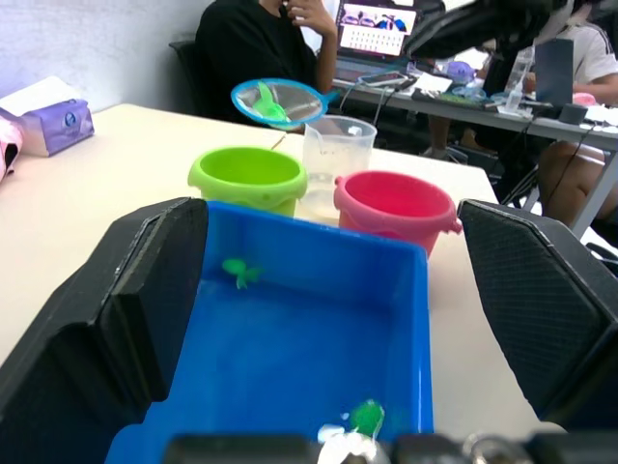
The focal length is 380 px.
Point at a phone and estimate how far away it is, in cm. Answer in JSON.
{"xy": [389, 77], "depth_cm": 134.1}
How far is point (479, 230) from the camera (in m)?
0.09
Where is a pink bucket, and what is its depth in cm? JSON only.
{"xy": [391, 205], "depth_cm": 40.7}
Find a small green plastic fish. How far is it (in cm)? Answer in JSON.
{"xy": [235, 266], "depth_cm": 33.2}
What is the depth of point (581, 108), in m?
1.07
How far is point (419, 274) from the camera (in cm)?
26.7
